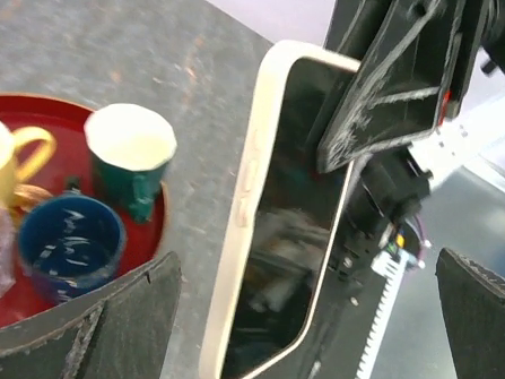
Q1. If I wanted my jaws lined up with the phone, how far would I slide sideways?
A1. Left: 1.0 cm.

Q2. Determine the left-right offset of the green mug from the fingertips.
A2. Left: 18.3 cm.

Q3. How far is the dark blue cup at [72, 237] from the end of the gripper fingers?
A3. About 40.4 cm.

